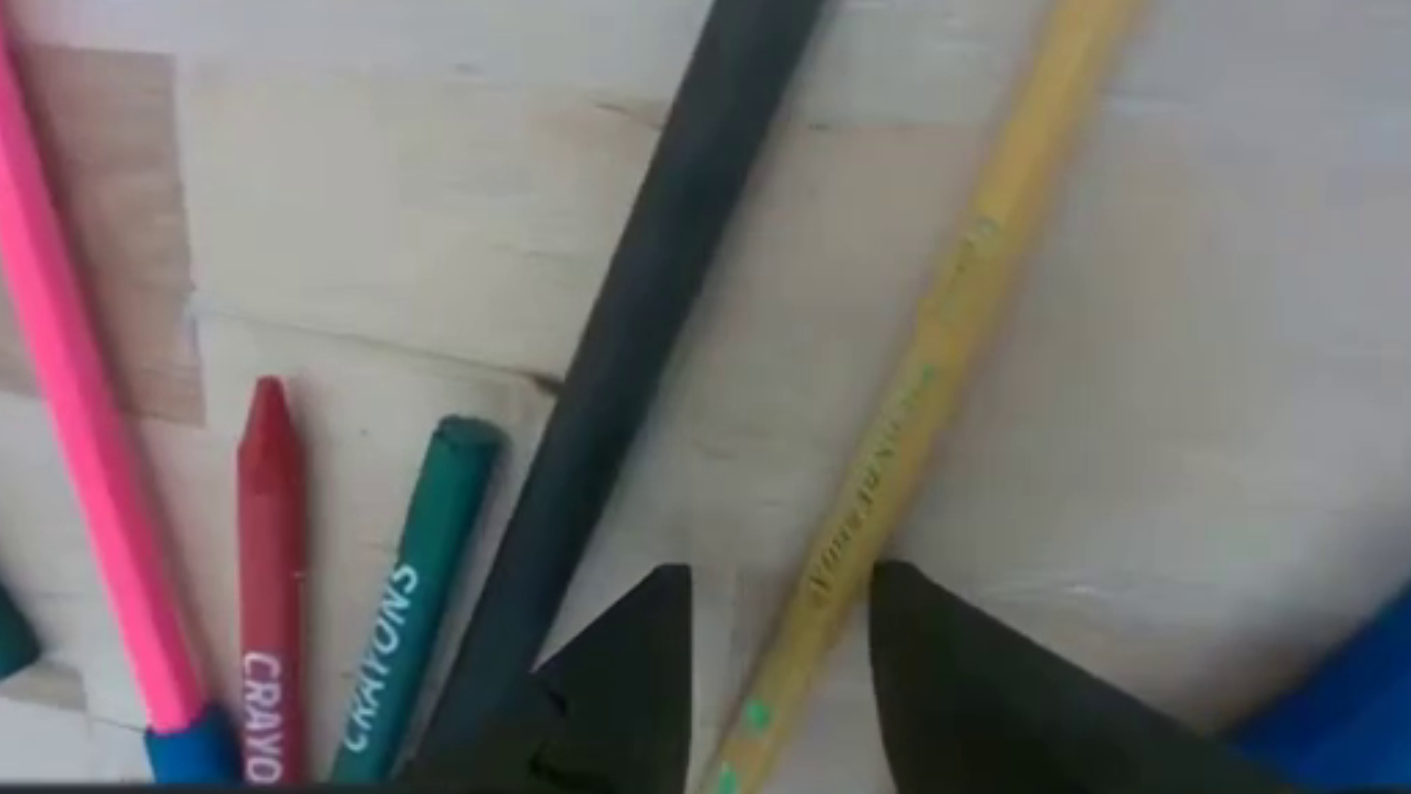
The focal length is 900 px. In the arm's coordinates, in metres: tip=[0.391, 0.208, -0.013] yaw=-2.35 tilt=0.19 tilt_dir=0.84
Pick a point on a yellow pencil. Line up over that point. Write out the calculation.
Yellow pencil: pixel (919, 425)
Spot straight below the gripper: (786, 591)
Error right in the image ~ 0.014 m
Error up in the image ~ 0.023 m
Image right, in the arm's axes = (cos(yaw), sin(yaw)) = (cos(-2.35), sin(-2.35)) = (-0.703, -0.711)
Image up, in the arm's axes = (-sin(yaw), cos(yaw)) = (0.711, -0.703)
Move = error right * image right + error up * image up = 0.014 * (-0.703, -0.711) + 0.023 * (0.711, -0.703) = (0.007, -0.026) m
Target = tip + move = (0.391, 0.208) + (0.007, -0.026) = (0.398, 0.182) m
Length of the move = sqrt(0.007**2 + (-0.026)**2) = 0.027 m
Lined up before the move (within 0.02 m)? 0.027 >= 0.02, so no
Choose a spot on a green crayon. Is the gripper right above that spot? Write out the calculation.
Green crayon: pixel (400, 660)
Spot straight below the gripper: (786, 591)
Error right in the image ~ -0.049 m
Error up in the image ~ -0.012 m
Image right, in the arm's axes = (cos(yaw), sin(yaw)) = (cos(-2.35), sin(-2.35)) = (-0.703, -0.711)
Image up, in the arm's axes = (-sin(yaw), cos(yaw)) = (0.711, -0.703)
Move = error right * image right + error up * image up = -0.049 * (-0.703, -0.711) + (-0.012) * (0.711, -0.703) = (0.026, 0.043) m
Target = tip + move = (0.391, 0.208) + (0.026, 0.043) = (0.417, 0.251) m
Length of the move = sqrt(0.026**2 + 0.043**2) = 0.050 m
Lined up (within 0.02 m)? 0.050 >= 0.02, so no
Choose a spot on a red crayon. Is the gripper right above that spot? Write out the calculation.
Red crayon: pixel (271, 607)
Spot straight below the gripper: (786, 591)
Error right in the image ~ -0.069 m
Error up in the image ~ -0.007 m
Image right, in the arm's axes = (cos(yaw), sin(yaw)) = (cos(-2.35), sin(-2.35)) = (-0.703, -0.711)
Image up, in the arm's axes = (-sin(yaw), cos(yaw)) = (0.711, -0.703)
Move = error right * image right + error up * image up = -0.069 * (-0.703, -0.711) + (-0.007) * (0.711, -0.703) = (0.044, 0.054) m
Target = tip + move = (0.391, 0.208) + (0.044, 0.054) = (0.435, 0.262) m
Length of the move = sqrt(0.044**2 + 0.054**2) = 0.070 m
Lined up (within 0.02 m)? 0.070 >= 0.02, so no
